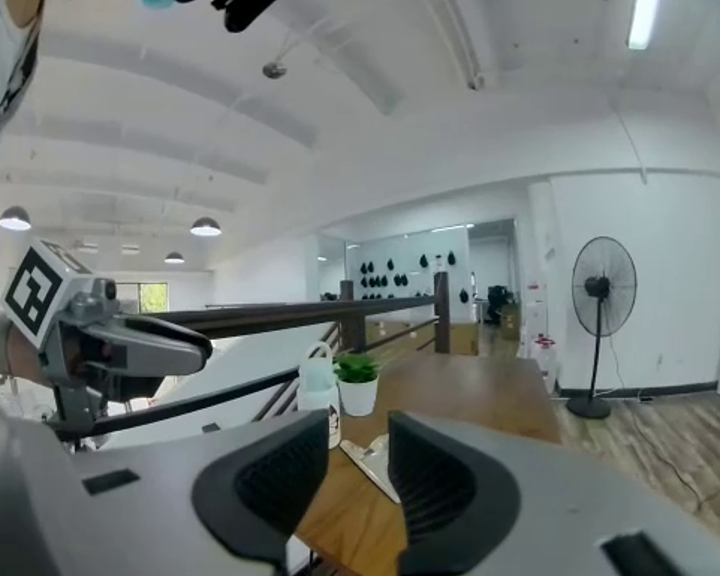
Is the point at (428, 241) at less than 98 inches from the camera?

Nope.

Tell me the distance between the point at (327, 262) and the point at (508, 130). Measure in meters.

4.277 meters.

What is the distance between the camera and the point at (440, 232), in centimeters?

435.3 centimeters.

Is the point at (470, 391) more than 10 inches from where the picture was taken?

Yep.

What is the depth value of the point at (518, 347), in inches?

142.1 inches.

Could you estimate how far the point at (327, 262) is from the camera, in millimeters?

5294 millimeters.

